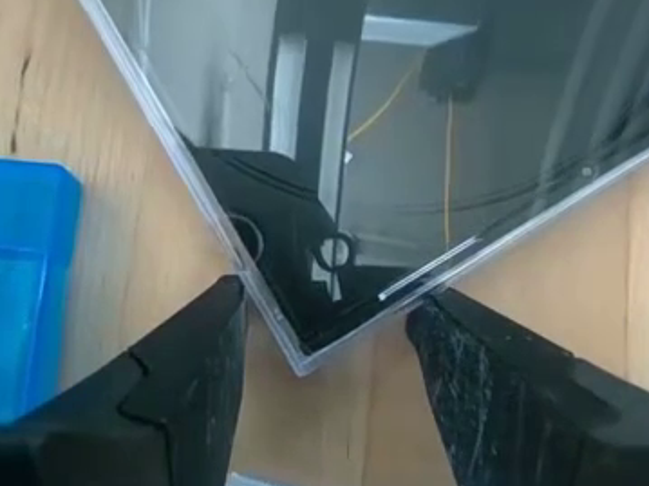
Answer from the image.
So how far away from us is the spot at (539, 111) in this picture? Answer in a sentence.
The camera sees the spot at (539, 111) at a depth of 109 mm.
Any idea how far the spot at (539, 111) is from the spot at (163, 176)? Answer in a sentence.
Taking depth into account, the spot at (539, 111) and the spot at (163, 176) are 69 mm apart.
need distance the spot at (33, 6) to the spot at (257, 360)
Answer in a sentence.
The 3D distance between the spot at (33, 6) and the spot at (257, 360) comes to 80 mm.
